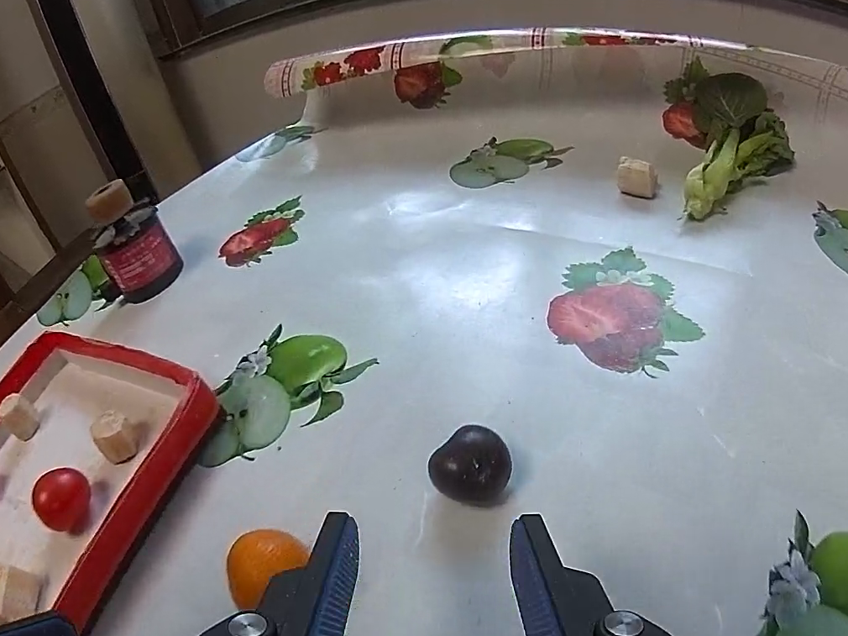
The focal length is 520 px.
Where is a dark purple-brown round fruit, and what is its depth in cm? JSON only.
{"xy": [469, 470], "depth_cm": 17.2}
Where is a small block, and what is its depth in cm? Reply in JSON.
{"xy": [637, 178], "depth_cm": 29.0}
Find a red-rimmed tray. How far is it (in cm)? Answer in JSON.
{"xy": [106, 545], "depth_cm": 17.7}
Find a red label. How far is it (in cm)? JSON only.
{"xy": [133, 265], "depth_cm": 32.6}
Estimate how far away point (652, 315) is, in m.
0.23
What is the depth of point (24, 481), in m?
0.24
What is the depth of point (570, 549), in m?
0.17
